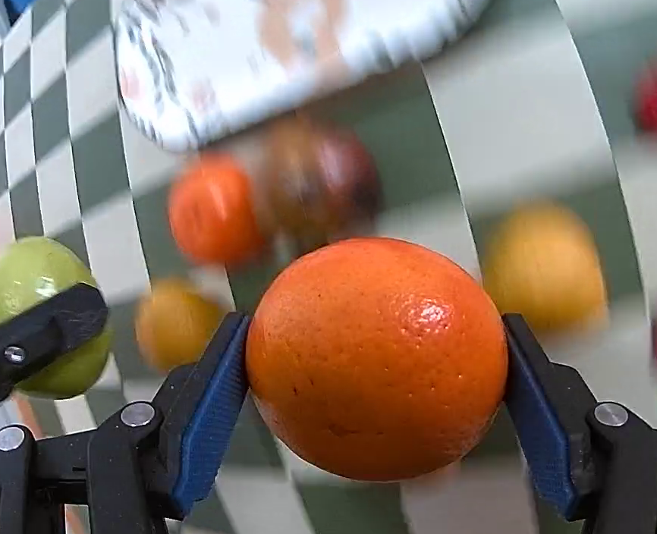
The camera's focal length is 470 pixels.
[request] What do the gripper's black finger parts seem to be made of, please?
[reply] They seem to be made of black plastic.
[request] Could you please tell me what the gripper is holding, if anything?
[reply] The gripper is holding a round orange fruit.
[request] How far away from the viewer does the spot at pixel column 44, row 193 sit?
[reply] Depth: 42.2 centimetres.
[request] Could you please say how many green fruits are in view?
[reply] There is one green fruit in view.
[request] The spot at pixel column 19, row 303 or the orange at column 378, row 357: which one is farther away from the camera?
[reply] It's the spot at pixel column 19, row 303.
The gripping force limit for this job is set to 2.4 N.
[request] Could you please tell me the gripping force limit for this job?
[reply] 2.4 N
